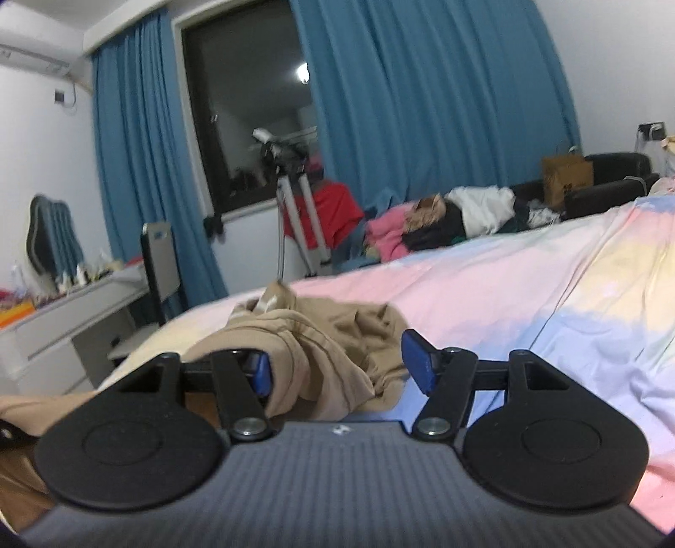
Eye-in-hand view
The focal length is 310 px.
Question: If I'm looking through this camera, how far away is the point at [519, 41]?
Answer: approximately 4.2 ft

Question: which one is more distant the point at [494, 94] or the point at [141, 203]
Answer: the point at [141, 203]

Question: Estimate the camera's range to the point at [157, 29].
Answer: approximately 4.5 ft

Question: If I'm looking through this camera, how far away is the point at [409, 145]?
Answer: approximately 5.1 ft

